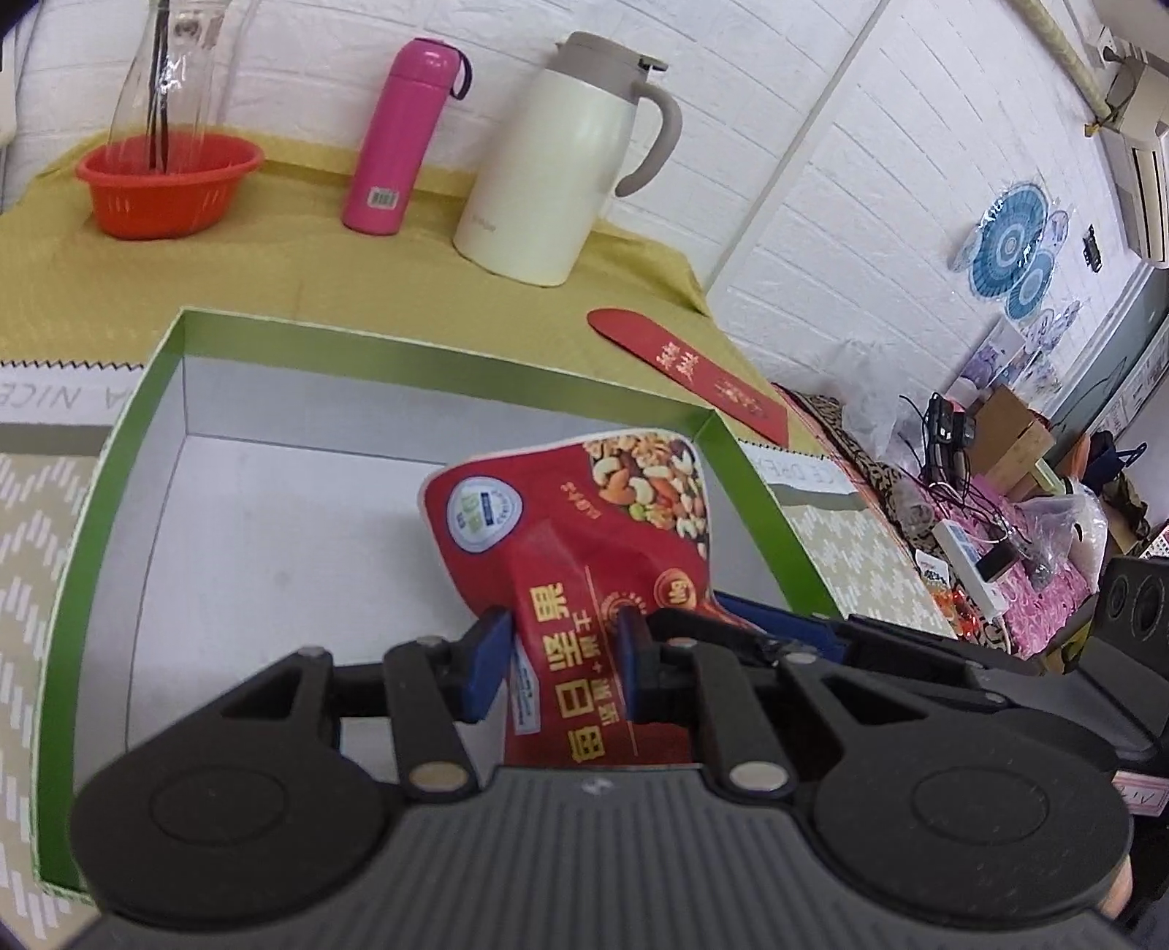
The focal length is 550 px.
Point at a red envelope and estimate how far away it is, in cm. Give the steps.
Location: (695, 373)
Edges: (596, 309), (787, 429)
Size in pixels = √((787 − 596)² + (429 − 309)²) = 226 px
Real size ≈ 22.8 cm
Depth = focal length × real size ÷ size in pixels = 550 × 22.8 ÷ 226 = 55.5 cm
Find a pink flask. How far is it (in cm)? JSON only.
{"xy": [399, 139], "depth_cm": 40.0}
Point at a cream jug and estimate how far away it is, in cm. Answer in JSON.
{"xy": [556, 169], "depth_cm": 44.3}
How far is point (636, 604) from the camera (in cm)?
15.5
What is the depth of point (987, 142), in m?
0.657
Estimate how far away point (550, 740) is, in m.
0.133
